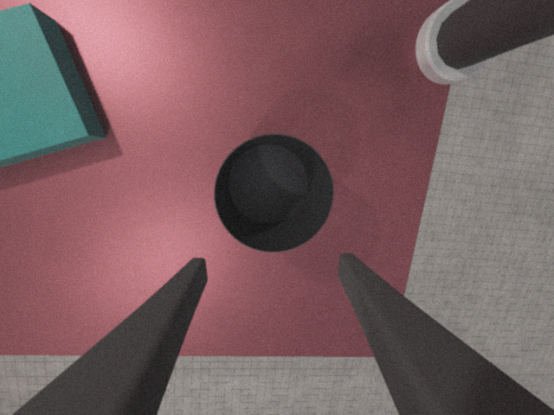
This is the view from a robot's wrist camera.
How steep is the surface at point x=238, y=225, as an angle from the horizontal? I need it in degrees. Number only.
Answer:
86
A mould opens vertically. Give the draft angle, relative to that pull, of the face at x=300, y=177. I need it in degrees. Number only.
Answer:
90
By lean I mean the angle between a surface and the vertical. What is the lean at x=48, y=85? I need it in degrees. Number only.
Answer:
90
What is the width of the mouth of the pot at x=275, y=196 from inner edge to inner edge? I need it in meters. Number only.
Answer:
0.114
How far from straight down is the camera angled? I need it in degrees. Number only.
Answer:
13
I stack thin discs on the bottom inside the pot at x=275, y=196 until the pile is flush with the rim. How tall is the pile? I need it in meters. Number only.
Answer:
0.086
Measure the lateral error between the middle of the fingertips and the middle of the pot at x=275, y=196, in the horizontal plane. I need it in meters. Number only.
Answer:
0.018
